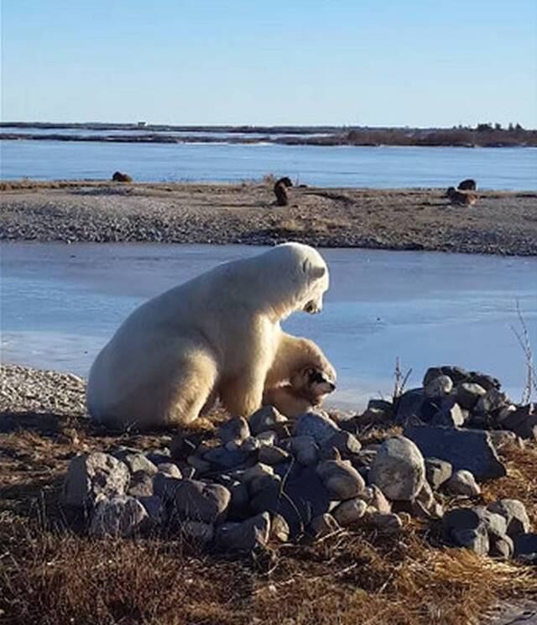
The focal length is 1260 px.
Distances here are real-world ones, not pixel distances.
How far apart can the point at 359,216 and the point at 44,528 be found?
2830 cm

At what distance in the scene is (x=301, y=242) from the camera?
29.0m

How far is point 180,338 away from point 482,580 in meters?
3.66

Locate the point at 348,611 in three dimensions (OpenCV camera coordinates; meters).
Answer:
(0.30, 1.14, 4.78)

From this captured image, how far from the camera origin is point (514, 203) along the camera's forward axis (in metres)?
36.9

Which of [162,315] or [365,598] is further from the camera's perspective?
[162,315]

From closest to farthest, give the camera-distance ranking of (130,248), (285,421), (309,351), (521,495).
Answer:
1. (521,495)
2. (285,421)
3. (309,351)
4. (130,248)

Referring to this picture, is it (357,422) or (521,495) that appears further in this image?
(357,422)

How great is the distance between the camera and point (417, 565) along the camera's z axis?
5.28 meters

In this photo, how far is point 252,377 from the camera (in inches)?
339

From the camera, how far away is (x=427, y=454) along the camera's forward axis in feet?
22.0

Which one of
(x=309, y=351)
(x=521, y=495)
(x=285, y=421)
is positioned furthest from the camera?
(x=309, y=351)

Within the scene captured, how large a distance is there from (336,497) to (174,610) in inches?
47.8

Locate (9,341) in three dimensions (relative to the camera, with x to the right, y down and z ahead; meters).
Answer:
(-2.98, 0.33, 14.46)

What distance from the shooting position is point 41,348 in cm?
1402

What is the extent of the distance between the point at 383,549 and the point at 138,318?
373cm

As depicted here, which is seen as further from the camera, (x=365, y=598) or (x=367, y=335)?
(x=367, y=335)

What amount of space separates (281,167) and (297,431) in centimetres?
6095

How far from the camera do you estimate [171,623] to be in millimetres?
4605

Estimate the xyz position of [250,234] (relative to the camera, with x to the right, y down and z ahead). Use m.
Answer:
(-0.43, -1.87, 30.12)

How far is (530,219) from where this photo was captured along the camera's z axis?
32844mm

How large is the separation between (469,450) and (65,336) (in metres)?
8.92

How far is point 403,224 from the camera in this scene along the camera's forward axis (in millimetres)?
31438
